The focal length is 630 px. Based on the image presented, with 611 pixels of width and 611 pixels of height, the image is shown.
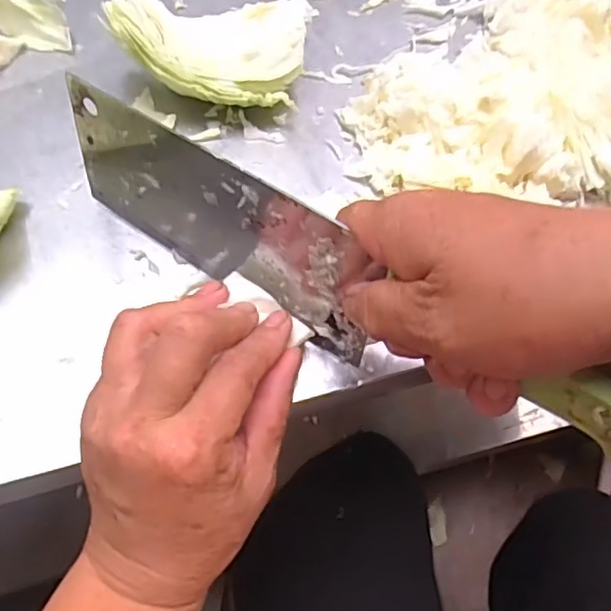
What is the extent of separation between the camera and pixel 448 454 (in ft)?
2.948

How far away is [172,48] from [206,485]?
0.836ft

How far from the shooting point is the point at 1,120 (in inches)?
15.71

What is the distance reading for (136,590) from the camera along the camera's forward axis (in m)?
0.251

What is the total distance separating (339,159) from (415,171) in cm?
4.9

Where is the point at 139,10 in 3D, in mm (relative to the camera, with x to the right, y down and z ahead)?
(-96, -171, 357)

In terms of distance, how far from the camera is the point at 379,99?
1.235 ft

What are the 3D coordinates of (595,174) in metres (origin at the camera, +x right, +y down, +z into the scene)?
(0.159, -0.072, 0.352)

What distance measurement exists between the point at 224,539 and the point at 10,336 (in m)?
0.154

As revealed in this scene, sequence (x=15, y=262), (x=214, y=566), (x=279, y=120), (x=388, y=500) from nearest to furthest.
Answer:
1. (x=214, y=566)
2. (x=15, y=262)
3. (x=279, y=120)
4. (x=388, y=500)

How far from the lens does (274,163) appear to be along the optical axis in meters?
0.376

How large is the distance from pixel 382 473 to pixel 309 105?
375 mm

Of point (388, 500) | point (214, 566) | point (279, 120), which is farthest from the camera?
point (388, 500)

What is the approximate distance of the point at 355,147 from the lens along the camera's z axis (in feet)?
1.253

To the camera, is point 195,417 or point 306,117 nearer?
point 195,417

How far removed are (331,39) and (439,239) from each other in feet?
0.937

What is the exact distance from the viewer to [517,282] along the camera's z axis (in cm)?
18.5

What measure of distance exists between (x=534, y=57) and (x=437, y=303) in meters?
0.252

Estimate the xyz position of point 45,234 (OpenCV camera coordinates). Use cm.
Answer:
(-14.6, -4.0, 34.5)

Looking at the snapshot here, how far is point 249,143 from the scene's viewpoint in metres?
0.381

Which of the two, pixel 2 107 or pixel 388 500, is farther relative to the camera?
pixel 388 500

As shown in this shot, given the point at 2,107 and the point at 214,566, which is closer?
the point at 214,566

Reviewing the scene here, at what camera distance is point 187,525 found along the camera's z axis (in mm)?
237
